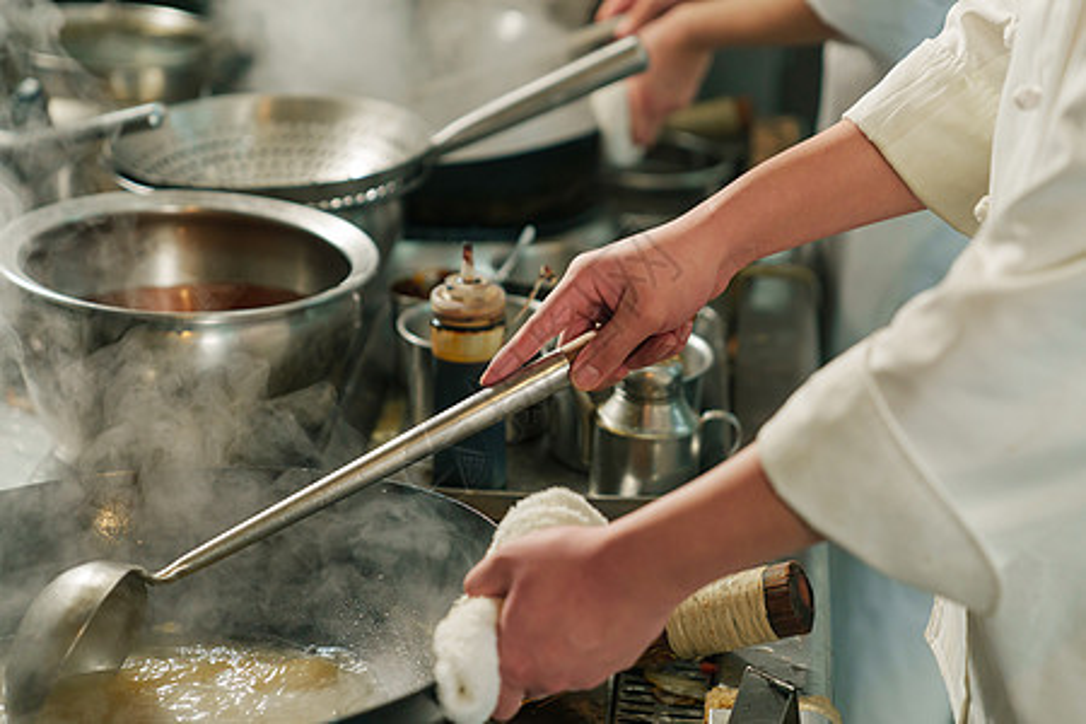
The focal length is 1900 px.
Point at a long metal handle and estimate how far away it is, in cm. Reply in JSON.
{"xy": [389, 459], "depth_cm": 132.8}
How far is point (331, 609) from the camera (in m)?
1.453
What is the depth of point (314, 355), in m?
1.527
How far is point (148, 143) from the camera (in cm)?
191.0
